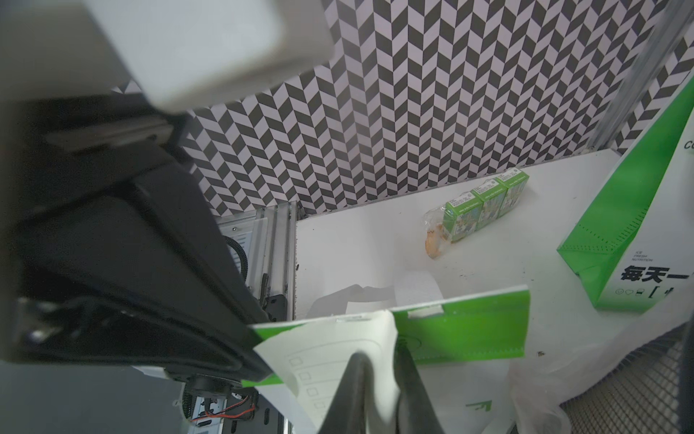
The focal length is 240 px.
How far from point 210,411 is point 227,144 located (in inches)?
14.96

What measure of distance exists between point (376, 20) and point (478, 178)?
1.314ft

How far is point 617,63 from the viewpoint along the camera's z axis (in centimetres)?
45.6

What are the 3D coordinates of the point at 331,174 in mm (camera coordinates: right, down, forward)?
(-58, -98, 503)

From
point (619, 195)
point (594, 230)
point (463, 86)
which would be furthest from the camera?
point (463, 86)

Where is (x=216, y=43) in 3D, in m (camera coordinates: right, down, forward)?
(-0.021, -0.025, 0.036)

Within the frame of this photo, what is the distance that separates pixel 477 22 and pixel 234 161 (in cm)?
45.7

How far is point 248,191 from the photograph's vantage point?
1.636 feet

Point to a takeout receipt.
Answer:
[331, 348]

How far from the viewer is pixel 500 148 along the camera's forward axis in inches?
21.55

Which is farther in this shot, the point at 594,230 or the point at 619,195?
the point at 594,230

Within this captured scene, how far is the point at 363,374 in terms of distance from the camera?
78 mm

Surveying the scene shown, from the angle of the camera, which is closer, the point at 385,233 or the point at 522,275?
the point at 522,275

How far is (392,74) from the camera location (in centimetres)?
39.1

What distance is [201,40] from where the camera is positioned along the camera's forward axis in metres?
0.036

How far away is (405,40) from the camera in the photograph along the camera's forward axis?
1.197 feet

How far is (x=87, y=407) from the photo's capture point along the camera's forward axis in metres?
0.355

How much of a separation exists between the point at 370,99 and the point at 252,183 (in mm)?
275
